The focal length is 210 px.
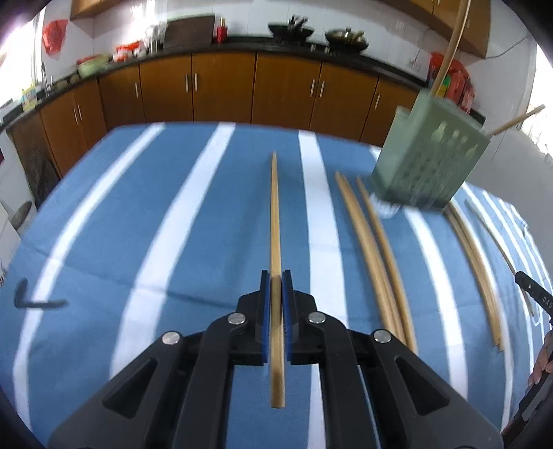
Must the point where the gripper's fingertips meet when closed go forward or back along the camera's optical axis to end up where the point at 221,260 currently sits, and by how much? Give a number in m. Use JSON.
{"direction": "forward", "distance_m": 0.029}

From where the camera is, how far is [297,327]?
0.246 ft

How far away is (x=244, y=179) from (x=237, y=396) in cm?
20.4

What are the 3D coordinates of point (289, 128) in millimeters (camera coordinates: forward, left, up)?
(1290, -91, 635)

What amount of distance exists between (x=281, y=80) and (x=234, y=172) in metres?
1.129

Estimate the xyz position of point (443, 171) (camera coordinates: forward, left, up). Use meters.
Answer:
(0.194, -0.206, 0.066)

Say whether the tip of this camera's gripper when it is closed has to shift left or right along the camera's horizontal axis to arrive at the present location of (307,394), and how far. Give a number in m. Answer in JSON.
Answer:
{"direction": "right", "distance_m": 0.020}

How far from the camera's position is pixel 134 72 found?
862 mm

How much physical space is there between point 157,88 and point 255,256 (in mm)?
1425

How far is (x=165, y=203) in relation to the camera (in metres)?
0.193

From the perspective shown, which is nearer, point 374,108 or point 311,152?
point 311,152

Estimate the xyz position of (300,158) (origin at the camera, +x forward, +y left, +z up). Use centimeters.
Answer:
(27.4, -3.3, 9.0)

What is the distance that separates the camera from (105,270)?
0.437 ft

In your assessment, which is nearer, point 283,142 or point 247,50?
point 283,142

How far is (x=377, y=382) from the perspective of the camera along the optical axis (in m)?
0.049

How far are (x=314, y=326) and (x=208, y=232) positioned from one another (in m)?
0.129

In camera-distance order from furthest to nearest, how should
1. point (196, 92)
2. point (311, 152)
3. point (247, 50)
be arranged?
point (196, 92) → point (247, 50) → point (311, 152)

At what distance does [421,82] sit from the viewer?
131.9cm

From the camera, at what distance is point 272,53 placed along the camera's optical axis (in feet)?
2.966

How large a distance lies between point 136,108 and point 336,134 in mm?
1411

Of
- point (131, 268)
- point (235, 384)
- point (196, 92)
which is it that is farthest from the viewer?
point (196, 92)

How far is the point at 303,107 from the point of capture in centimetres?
117.3

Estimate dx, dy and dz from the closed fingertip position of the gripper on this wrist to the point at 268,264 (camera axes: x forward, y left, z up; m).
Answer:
(0.033, 0.006, 0.005)

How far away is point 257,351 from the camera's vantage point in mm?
64

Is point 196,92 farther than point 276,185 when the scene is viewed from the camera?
Yes

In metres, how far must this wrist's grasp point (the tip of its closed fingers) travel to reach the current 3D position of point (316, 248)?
0.061

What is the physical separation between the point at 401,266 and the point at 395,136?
0.472ft
